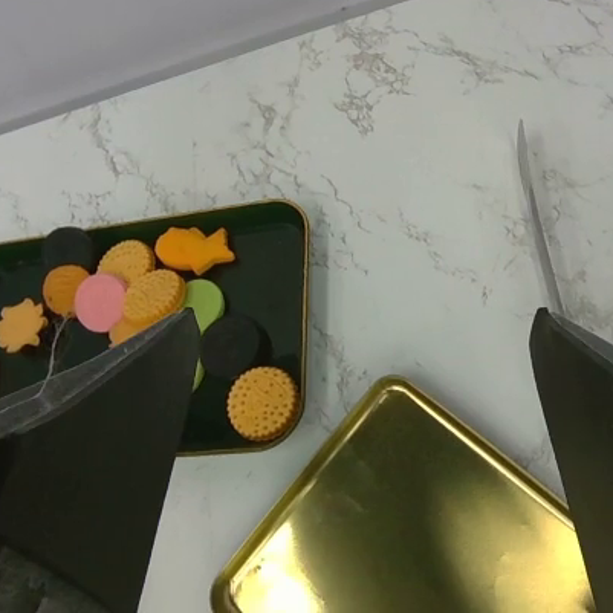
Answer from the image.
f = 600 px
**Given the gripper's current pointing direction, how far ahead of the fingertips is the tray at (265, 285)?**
0.184 m.

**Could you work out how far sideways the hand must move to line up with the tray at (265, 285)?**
Left 0.073 m.

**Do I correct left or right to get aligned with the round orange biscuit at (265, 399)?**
Left.

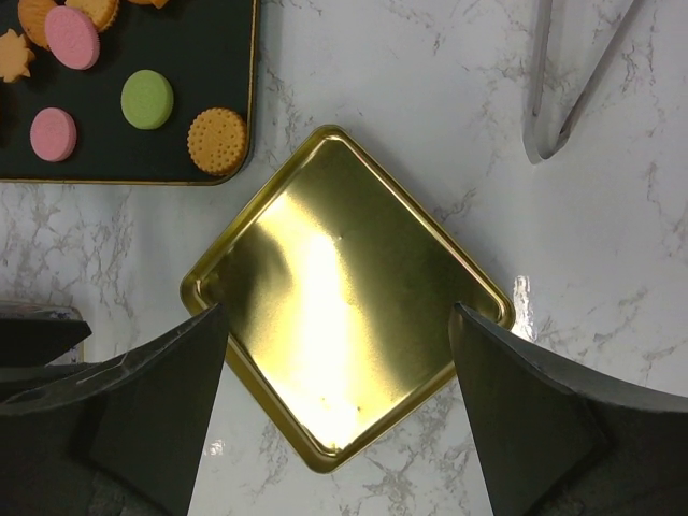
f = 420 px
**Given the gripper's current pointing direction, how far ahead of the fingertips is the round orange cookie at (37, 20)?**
0.286 m.

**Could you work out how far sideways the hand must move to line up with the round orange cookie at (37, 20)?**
Left 0.243 m.

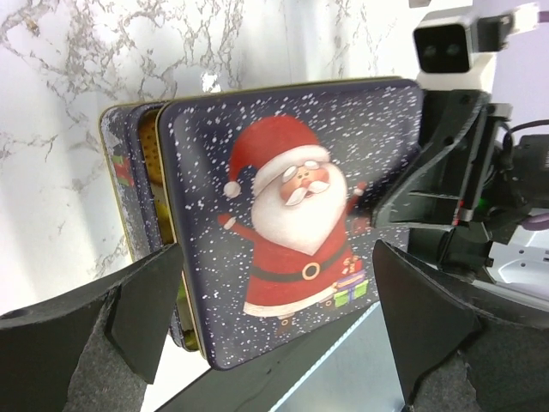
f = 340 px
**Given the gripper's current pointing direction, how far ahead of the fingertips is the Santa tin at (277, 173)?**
0.053 m.

